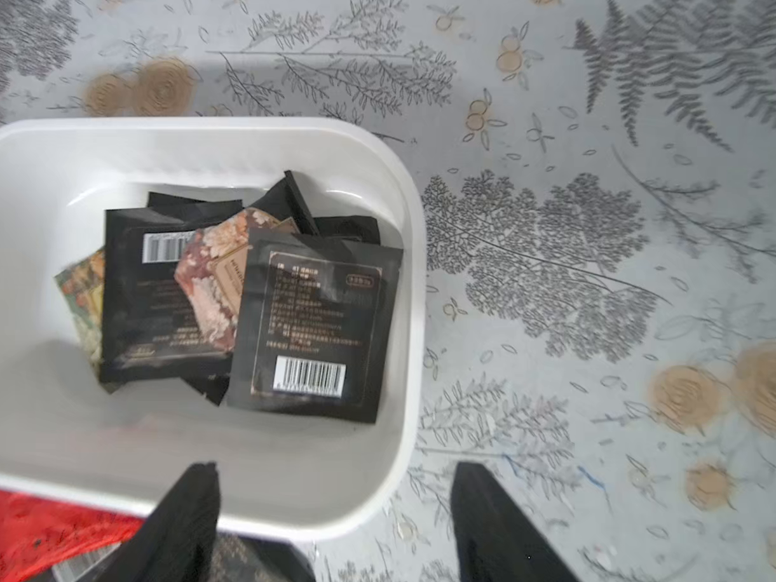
The axial distance from the jaws to the oolong tea bag at column 309, row 358 is 11 cm.
The side of the gripper that the oolong tea bag at column 309, row 358 is on is the left.
